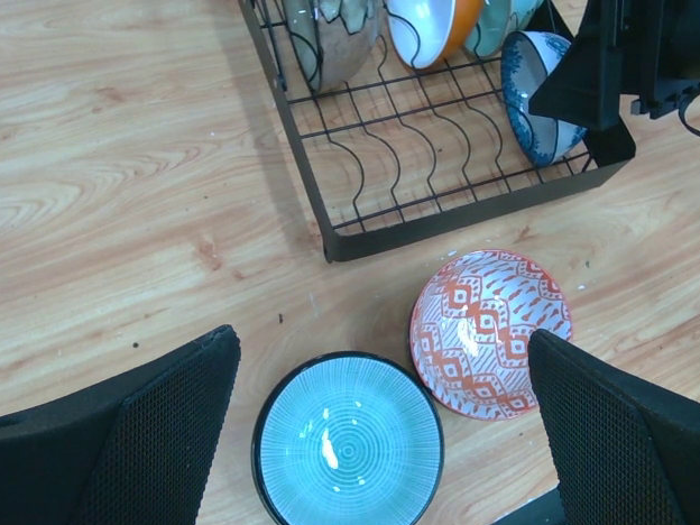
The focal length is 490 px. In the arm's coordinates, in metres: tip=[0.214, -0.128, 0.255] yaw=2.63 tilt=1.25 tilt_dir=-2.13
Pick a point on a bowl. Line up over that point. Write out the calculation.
Bowl: at (489, 297)
Spot straight below the gripper: (344, 401)
Error right in the picture ≈ 0.107 m
Error up in the picture ≈ 0.084 m
Picture right, in the arm's axes = (cos(yaw), sin(yaw)) = (cos(2.63), sin(2.63)) = (-0.872, 0.490)
Picture up, in the arm's axes = (-sin(yaw), cos(yaw)) = (-0.490, -0.872)
Move = error right × picture right + error up × picture up = 0.107 × (-0.872, 0.490) + 0.084 × (-0.490, -0.872) = (-0.134, -0.021) m
Goal = tip + move = (0.214, -0.128) + (-0.134, -0.021) = (0.080, -0.149) m
Distance to move = √((-0.134)² + (-0.021)²) = 0.136 m
Lined up before the move (within 0.02 m)? 0.136 ≥ 0.02, so no
